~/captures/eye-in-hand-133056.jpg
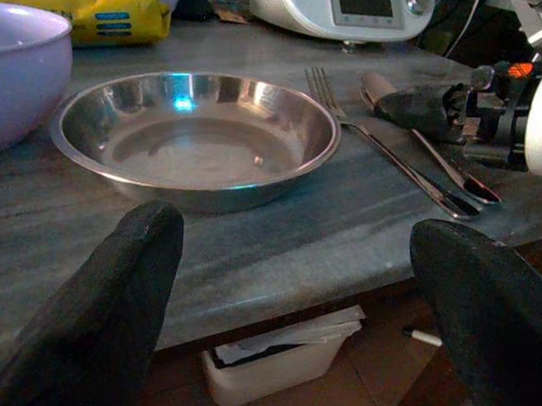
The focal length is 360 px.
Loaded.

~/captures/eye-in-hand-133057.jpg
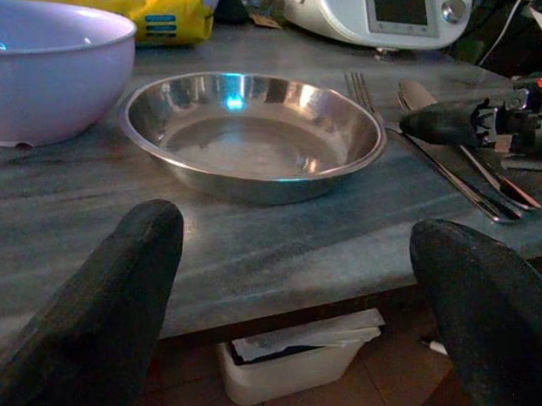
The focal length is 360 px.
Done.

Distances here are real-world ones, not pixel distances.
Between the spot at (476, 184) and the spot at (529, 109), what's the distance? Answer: In the real scene, the spot at (476, 184) and the spot at (529, 109) are separated by 0.053 meters, point to point.
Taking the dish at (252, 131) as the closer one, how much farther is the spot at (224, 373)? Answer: Measured from the camera, the spot at (224, 373) sits behind the dish at (252, 131) by 0.452 meters.
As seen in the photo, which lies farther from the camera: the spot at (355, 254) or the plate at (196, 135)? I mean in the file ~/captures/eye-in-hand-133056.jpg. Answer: Of the spot at (355, 254) and the plate at (196, 135), the more distant from the viewpoint is the plate at (196, 135).
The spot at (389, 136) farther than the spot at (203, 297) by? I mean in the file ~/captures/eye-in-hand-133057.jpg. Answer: The extra depth of the spot at (389, 136) over the spot at (203, 297) is 0.137 meters.
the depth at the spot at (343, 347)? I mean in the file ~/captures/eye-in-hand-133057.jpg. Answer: The camera is separated from the spot at (343, 347) by 0.721 meters.
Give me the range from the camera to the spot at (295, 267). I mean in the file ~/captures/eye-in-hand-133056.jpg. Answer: The camera sees the spot at (295, 267) at a depth of 0.155 meters.
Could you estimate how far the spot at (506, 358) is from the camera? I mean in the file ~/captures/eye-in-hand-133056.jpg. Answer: The camera's distance to the spot at (506, 358) comes out to 0.062 meters.
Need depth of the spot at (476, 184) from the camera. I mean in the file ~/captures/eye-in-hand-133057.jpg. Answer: The photo places the spot at (476, 184) at a depth of 0.229 meters.
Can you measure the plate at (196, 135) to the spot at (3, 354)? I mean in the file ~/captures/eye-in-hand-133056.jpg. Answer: Measured point to point, the plate at (196, 135) and the spot at (3, 354) are 0.159 meters apart.
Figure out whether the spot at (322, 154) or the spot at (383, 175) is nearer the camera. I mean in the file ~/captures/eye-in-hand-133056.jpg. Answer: The spot at (383, 175) and the spot at (322, 154) differ in depth, and the closer of them is the spot at (322, 154).
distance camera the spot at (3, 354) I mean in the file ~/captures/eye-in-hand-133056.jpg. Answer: From the lens, the spot at (3, 354) is about 0.112 meters away.
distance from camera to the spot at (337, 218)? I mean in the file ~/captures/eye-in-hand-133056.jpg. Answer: The estimated depth of the spot at (337, 218) from the camera is 0.186 meters.
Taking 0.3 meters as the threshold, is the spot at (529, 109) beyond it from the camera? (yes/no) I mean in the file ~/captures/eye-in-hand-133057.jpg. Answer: no
